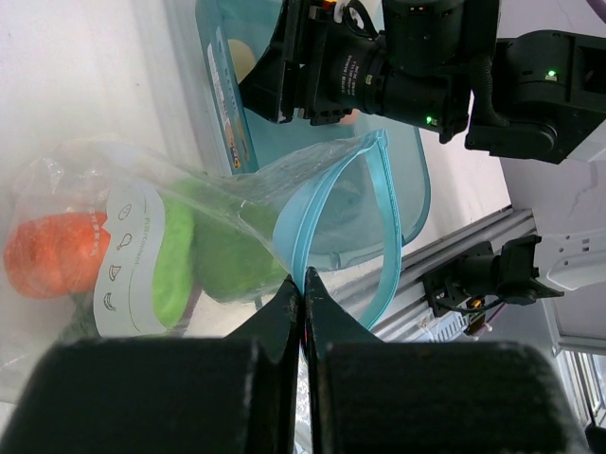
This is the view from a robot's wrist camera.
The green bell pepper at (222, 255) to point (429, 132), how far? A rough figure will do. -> About 47 centimetres
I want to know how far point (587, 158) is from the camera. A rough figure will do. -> About 25 centimetres
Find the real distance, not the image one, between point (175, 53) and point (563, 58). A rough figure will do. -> About 33 centimetres
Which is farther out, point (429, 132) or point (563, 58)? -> Point (429, 132)
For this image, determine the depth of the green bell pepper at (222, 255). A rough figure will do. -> About 26 centimetres
